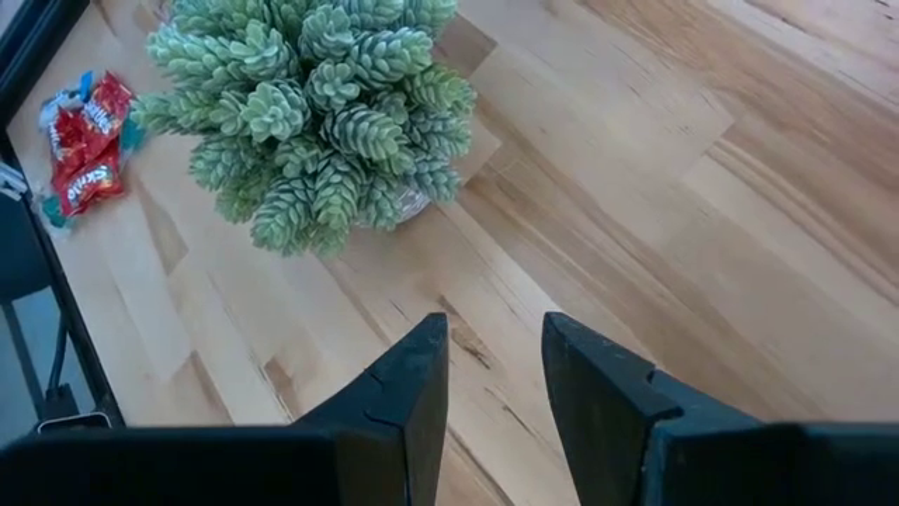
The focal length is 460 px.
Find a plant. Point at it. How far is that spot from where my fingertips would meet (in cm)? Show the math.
Where the fingertips would meet: pixel (502, 330), depth ≈ 10.9 cm
Plant: pixel (316, 97), depth ≈ 17.2 cm
Forward = object depth - fingertip depth = 17.2 - 10.9 = 6.3 cm
Right of the fingertips ≈ -6.4 cm
Down from the fingertips ≈ -7.7 cm
Distance = sqrt(forward^2 + right^2 + down^2) = sqrt(6.3^2 + (-6.4)^2 + (-7.7)^2) = 11.8 cm
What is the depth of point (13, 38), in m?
0.516
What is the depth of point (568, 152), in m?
0.253
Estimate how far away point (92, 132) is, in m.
0.431
